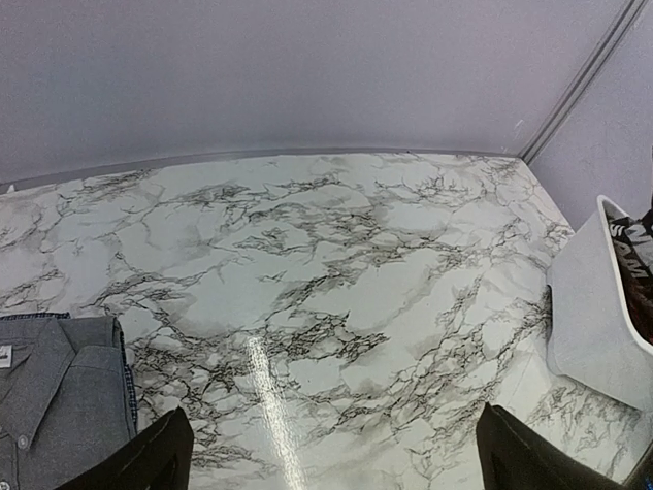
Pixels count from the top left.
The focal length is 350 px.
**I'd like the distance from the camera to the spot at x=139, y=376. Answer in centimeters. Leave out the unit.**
30.5

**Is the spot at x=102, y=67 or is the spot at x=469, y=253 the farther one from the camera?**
spot at x=469, y=253

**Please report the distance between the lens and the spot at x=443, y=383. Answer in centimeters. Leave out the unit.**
37.8

